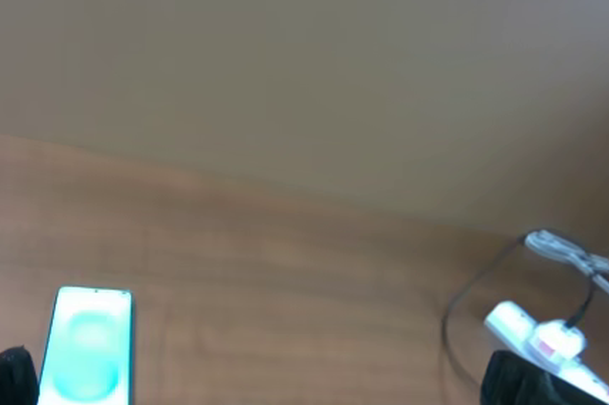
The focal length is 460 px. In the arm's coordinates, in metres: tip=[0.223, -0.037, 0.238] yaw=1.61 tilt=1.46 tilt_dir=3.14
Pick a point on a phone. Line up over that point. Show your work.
Phone: pixel (84, 384)
Going straight down, the gripper lands: below the image
Offset right in the image: about -0.057 m
Offset up in the image: about 0.161 m
Image right, in the arm's axes = (cos(yaw), sin(yaw)) = (cos(1.61), sin(1.61)) = (-0.039, 0.999)
Image up, in the arm's axes = (-sin(yaw), cos(yaw)) = (-0.999, -0.039)
Move = offset right * image right + offset up * image up = -0.057 * (-0.039, 0.999) + 0.161 * (-0.999, -0.039) = (-0.159, -0.063) m
Target = tip + move = (0.223, -0.037) + (-0.159, -0.063) = (0.064, -0.100) m
Distance to move = sqrt((-0.159)^2 + (-0.063)^2) = 0.171 m
Already lined up (within 0.02 m)? 0.171 >= 0.02, so no
